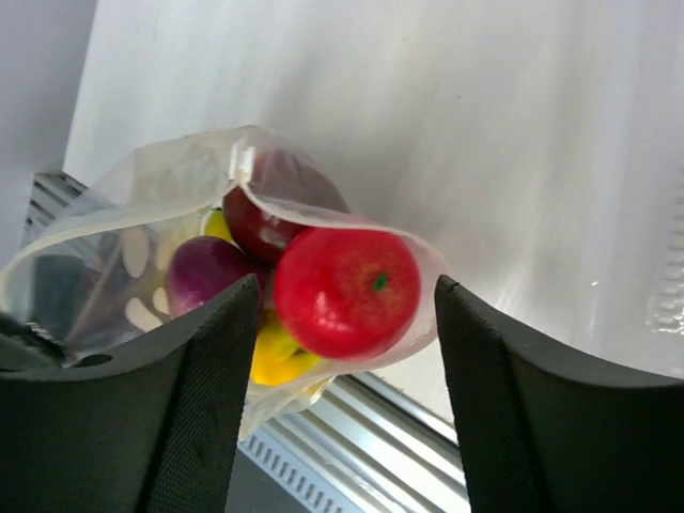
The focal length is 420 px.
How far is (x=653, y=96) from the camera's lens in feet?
0.85

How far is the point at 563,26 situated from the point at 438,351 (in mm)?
257

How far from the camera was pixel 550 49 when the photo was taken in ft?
0.97

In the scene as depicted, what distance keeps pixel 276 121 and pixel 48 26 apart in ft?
1.27

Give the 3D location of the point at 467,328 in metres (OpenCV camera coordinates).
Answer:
(0.036, 0.023, 0.112)

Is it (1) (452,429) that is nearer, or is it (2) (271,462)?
(1) (452,429)

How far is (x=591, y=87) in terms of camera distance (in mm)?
285

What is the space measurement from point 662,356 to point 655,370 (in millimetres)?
10

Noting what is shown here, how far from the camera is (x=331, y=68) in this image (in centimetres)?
38.2

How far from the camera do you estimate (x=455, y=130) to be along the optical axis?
0.33 meters

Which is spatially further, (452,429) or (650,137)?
(452,429)

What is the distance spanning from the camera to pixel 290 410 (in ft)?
1.29

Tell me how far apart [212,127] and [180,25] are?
0.438 feet

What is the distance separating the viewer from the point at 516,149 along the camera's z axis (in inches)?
12.12

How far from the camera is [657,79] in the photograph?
0.848ft

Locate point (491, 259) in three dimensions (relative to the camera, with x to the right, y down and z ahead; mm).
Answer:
(120, 12, 317)

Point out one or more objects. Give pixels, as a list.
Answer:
- zip-top bag (119, 241)
- red round fruit (344, 290)
